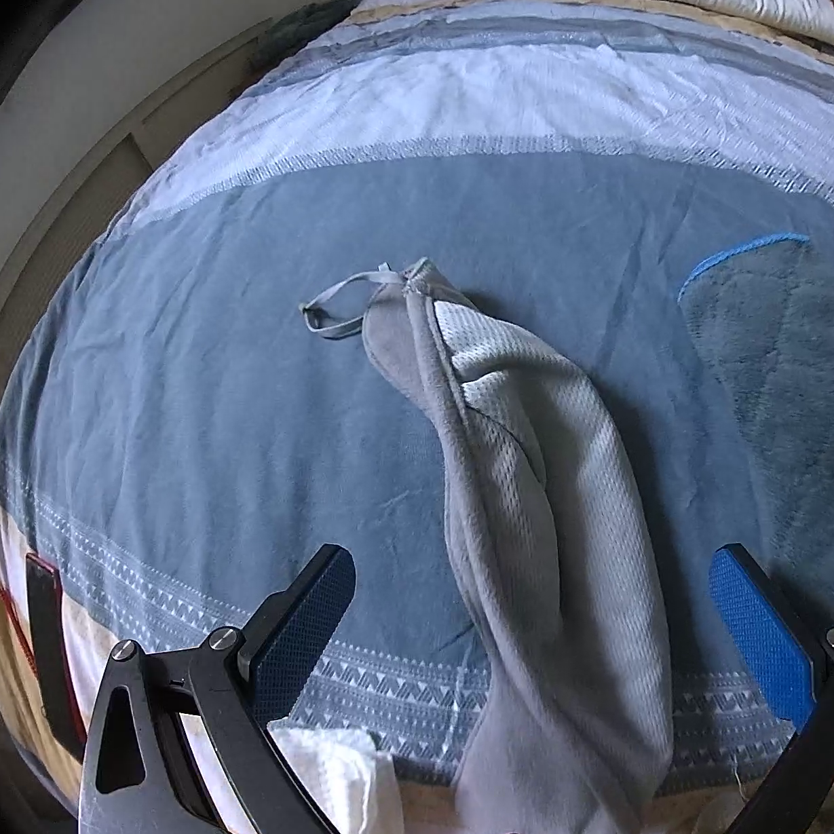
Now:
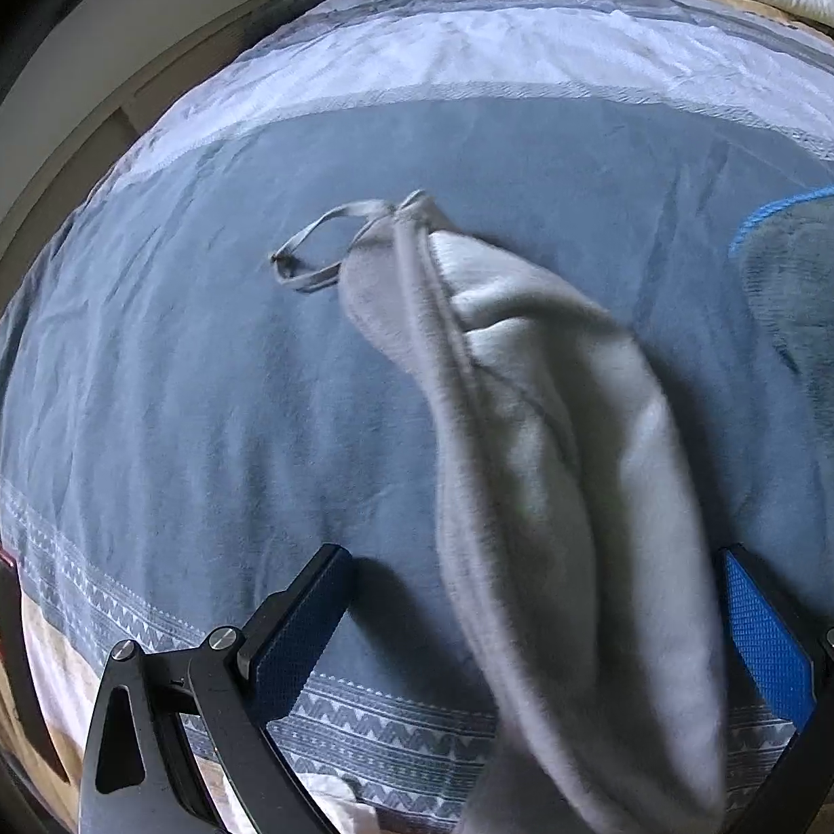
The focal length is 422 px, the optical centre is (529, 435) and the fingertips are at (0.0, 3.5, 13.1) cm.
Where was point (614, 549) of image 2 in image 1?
[573, 538]
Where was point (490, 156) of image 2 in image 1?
[484, 216]
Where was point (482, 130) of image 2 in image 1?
[477, 189]
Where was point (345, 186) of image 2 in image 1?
[361, 243]
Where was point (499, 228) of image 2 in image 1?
[489, 285]
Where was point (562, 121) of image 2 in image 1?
[546, 177]
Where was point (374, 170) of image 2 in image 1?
[386, 227]
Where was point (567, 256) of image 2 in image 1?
[545, 309]
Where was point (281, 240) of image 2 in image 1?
[310, 292]
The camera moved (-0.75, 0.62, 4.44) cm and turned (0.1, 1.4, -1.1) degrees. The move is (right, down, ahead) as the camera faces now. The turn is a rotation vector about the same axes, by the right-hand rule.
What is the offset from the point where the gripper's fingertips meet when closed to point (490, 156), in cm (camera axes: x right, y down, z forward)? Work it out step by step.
In image 1: (484, 216)
Lens distortion: too large to triangulate
Depth ≈ 14.8 cm
Right of the camera ≈ -1.6 cm
Down from the camera ≈ -11.7 cm
From the fingertips = (right, down, depth) - fingertips = (-1.6, -11.7, 14.8) - (0.0, 3.5, 13.1) = (-1.6, -15.2, 1.7) cm
Between the fingers? no
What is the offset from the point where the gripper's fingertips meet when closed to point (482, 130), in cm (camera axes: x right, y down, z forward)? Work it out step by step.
In image 1: (477, 189)
Lens distortion: too large to triangulate
Depth ≈ 15.3 cm
Right of the camera ≈ -2.1 cm
Down from the camera ≈ -13.8 cm
From the fingertips = (right, down, depth) - fingertips = (-2.1, -13.8, 15.3) - (0.0, 3.5, 13.1) = (-2.1, -17.3, 2.2) cm
Between the fingers? no
